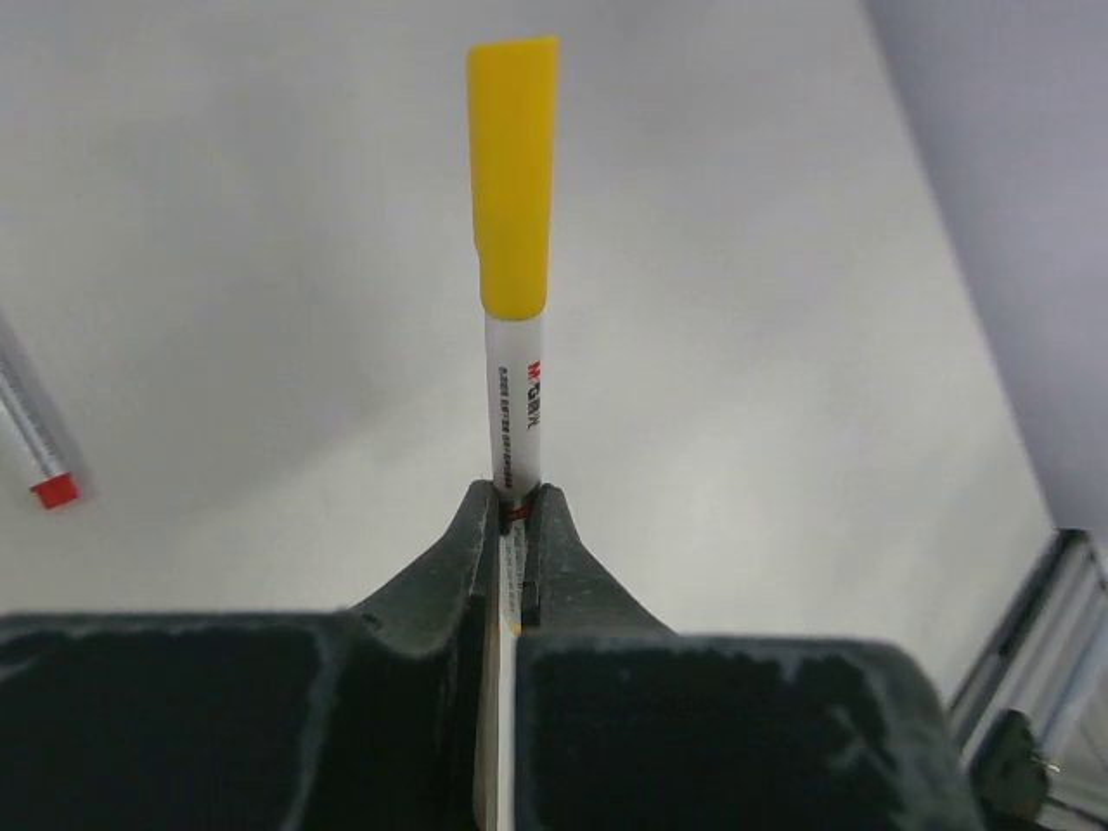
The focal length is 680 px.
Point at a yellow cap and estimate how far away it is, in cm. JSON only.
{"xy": [513, 77], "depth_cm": 8.9}
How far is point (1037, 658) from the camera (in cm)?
49.9
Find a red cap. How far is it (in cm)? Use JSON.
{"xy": [56, 492], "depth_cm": 19.4}
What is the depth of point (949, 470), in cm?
46.8
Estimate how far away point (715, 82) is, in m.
0.374
